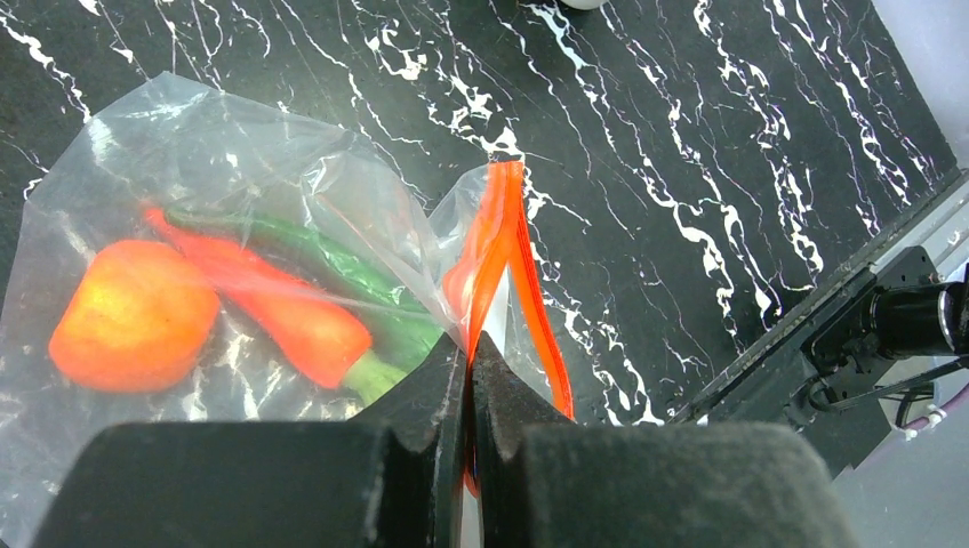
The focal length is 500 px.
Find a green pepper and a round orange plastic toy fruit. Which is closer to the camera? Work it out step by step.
Green pepper: pixel (408, 331), depth ≈ 28.6 cm
Round orange plastic toy fruit: pixel (129, 337), depth ≈ 25.3 cm
Compare the depths: 25.3 < 28.6
Answer: round orange plastic toy fruit
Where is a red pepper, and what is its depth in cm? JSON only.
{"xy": [325, 341], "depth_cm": 28.0}
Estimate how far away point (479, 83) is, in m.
0.36
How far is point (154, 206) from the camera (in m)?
0.28
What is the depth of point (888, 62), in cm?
52.6
